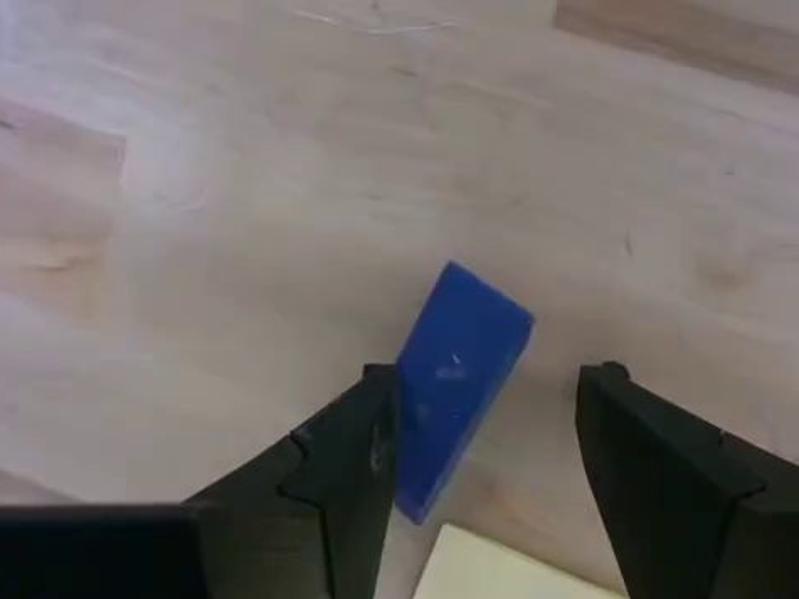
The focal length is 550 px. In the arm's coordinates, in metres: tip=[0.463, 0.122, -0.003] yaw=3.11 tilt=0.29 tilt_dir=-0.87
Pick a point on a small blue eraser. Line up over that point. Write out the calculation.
Small blue eraser: pixel (458, 379)
Spot straight below the gripper: (499, 392)
Offset right in the image ≈ -0.007 m
Offset up in the image ≈ 0.004 m
Image right, in the arm's axes = (cos(yaw), sin(yaw)) = (cos(3.11), sin(3.11)) = (-1.000, 0.032)
Image up, in the arm's axes = (-sin(yaw), cos(yaw)) = (-0.032, -1.000)
Move = offset right × image right + offset up × image up = -0.007 × (-1.000, 0.032) + 0.004 × (-0.032, -1.000) = (0.007, -0.004) m
Goal = tip + move = (0.463, 0.122) + (0.007, -0.004) = (0.470, 0.118) m
Length of the move = √(0.007² + (-0.004)²) = 0.008 m
Already lined up (within 0.02 m)? 0.008 < 0.02, so yes
